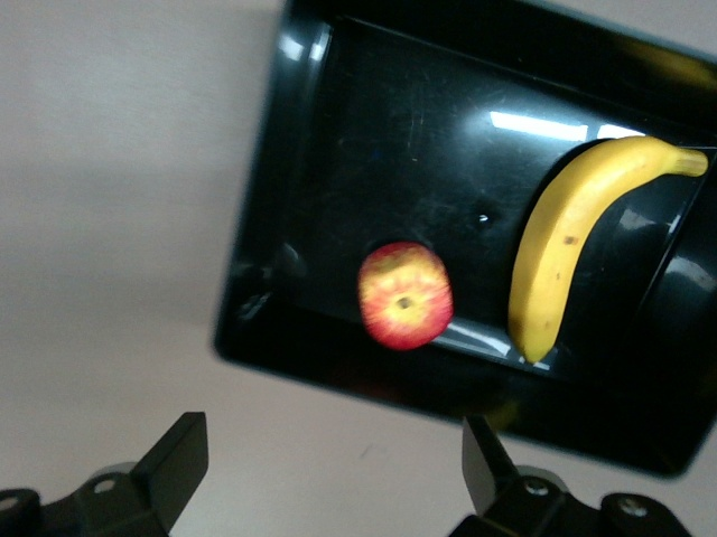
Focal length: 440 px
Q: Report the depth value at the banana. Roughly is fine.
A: 29 centimetres
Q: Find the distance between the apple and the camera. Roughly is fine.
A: 29 centimetres
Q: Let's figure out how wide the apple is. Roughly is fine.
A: 6 centimetres
